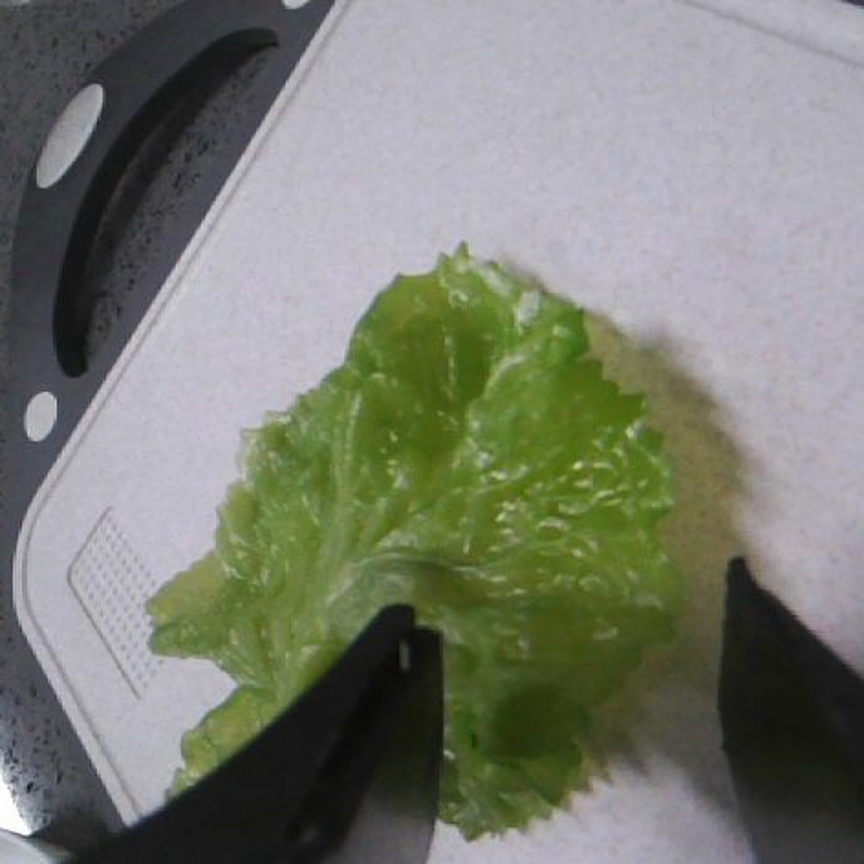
Q: If this image were displayed normally, would the part of the white cutting board @ <859, 227> show up on the left or right half?
(1) right
(2) left
A: 1
Q: If someone looks at a mirrored copy of this photo, which side, left or right, should they search for the white cutting board @ <859, 227>?
(1) right
(2) left
A: 2
